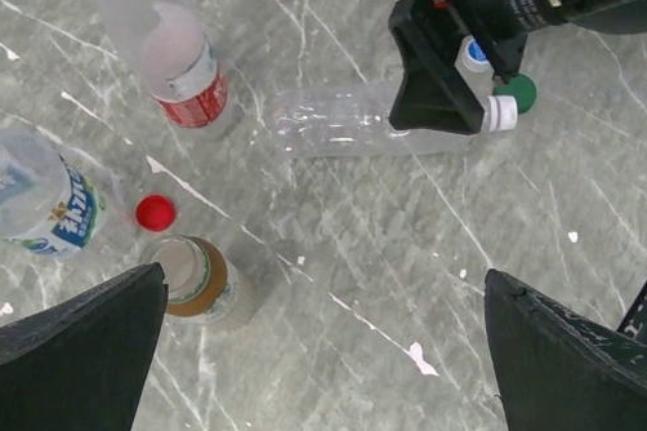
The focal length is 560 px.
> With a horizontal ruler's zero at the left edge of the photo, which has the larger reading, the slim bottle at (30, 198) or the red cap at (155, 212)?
the red cap
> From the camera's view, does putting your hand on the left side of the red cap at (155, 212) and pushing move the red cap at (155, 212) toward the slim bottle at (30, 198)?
no
